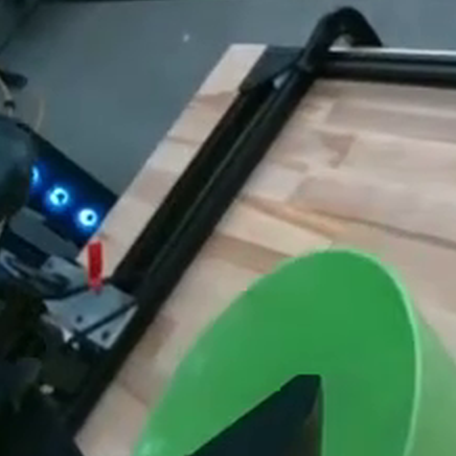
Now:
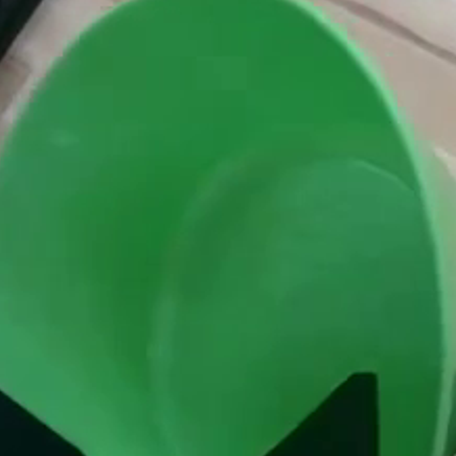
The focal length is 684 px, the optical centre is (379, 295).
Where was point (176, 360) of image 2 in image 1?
hidden
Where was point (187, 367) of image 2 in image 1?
hidden
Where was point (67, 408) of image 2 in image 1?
out of view
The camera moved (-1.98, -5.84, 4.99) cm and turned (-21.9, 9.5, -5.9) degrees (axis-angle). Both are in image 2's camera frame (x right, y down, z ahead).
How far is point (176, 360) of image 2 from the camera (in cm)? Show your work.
Match in image 1: hidden, so can't triangulate
Estimated depth ≈ 17.1 cm
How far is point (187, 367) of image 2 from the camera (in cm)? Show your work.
Match in image 1: hidden, so can't triangulate
Estimated depth ≈ 17.0 cm
